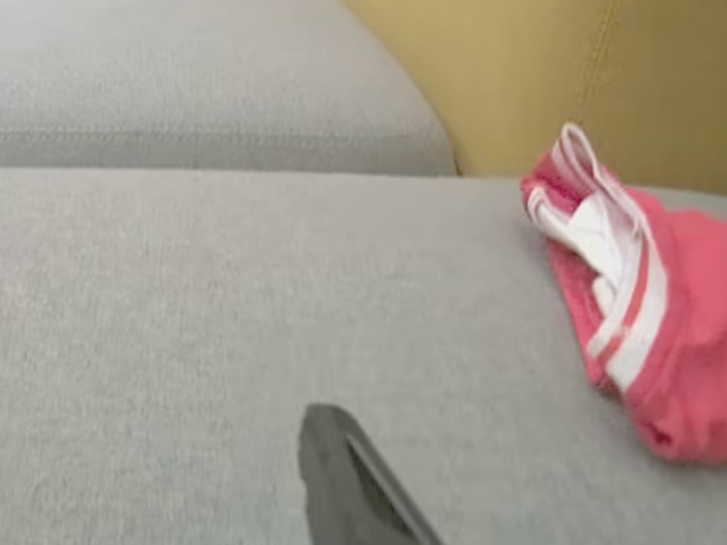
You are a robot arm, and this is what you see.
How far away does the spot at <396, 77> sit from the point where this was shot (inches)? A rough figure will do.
32

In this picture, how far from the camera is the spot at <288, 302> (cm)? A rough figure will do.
32

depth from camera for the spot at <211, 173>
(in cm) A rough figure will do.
44

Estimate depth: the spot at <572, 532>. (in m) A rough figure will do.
0.24

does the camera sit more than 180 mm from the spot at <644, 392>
Yes.

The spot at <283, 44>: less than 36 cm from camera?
No.

